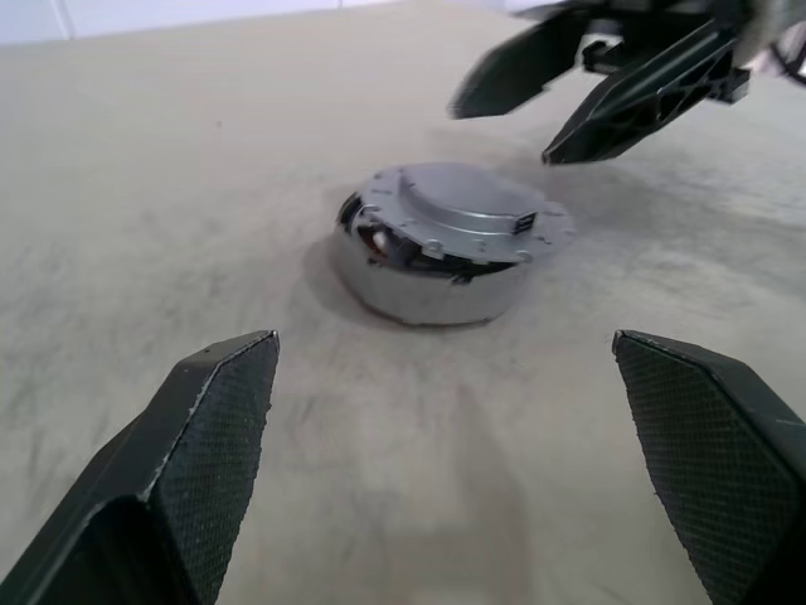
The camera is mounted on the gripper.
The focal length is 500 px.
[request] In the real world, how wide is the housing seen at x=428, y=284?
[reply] 9.4 cm.
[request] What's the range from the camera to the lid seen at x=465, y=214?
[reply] 18.5 cm.
